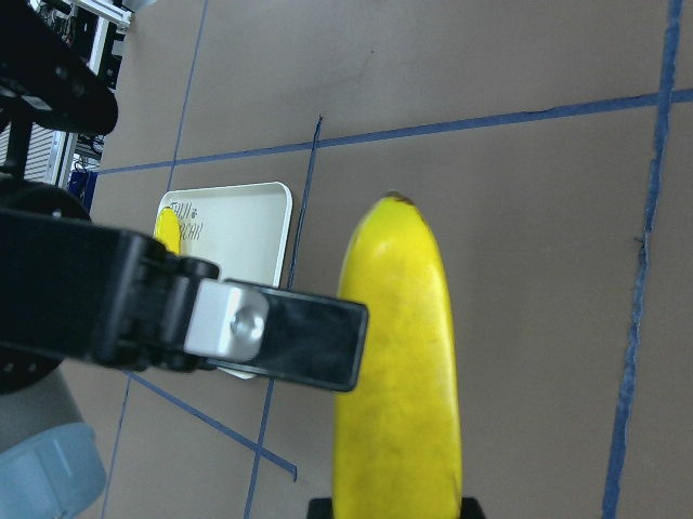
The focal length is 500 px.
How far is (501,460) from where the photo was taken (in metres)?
0.416

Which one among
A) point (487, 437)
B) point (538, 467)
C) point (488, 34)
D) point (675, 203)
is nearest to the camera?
point (675, 203)

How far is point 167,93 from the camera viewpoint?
1019 mm

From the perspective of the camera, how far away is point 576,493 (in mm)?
373

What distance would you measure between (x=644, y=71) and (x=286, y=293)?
0.397 meters

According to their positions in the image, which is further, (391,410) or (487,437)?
(487,437)

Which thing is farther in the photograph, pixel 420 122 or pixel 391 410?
pixel 420 122

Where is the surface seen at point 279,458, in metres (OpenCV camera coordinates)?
(-0.082, 0.242, 0.601)

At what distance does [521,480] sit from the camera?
1.320ft

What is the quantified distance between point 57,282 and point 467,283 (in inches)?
15.39

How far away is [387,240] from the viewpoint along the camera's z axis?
0.151 m

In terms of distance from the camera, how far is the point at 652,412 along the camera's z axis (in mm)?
349

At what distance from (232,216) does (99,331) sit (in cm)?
66.0

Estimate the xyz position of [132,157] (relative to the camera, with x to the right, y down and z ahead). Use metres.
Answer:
(-0.465, -0.218, 1.082)

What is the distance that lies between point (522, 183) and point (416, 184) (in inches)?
4.65

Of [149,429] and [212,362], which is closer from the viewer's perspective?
[212,362]

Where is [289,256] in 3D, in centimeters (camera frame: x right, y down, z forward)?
(-7.6, -0.1, 65.4)

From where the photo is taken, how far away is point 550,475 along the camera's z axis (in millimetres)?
388

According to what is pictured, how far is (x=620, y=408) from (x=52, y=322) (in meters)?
0.374

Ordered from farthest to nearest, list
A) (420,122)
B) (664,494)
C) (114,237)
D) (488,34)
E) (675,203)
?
(420,122) > (488,34) > (675,203) > (664,494) > (114,237)

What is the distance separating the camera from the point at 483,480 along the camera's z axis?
42.4 cm

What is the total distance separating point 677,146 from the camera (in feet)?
1.201

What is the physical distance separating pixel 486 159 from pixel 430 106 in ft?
0.328
